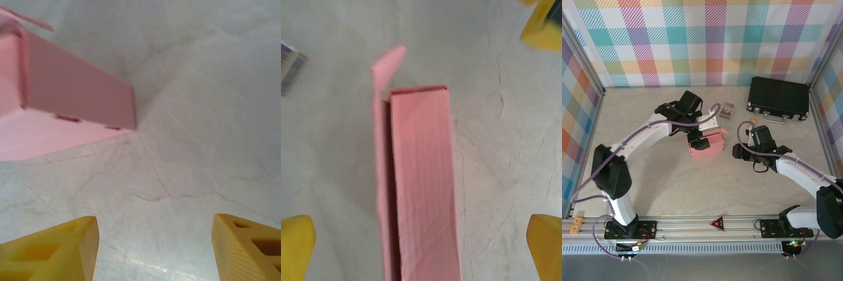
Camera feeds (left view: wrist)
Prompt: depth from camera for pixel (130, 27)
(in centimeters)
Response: Its depth is about 20.9 cm.

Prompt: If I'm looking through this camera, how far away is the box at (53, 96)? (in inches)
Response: The camera is 4.8 in from the box at (53, 96).

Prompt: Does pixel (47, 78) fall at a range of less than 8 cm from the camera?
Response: nope

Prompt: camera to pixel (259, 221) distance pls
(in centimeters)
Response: It's roughly 14.7 cm from the lens.

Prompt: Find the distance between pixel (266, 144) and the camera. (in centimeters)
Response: I'd estimate 14.9 cm.

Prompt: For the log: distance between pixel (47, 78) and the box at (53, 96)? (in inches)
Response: About 0.4 in, straight-line.

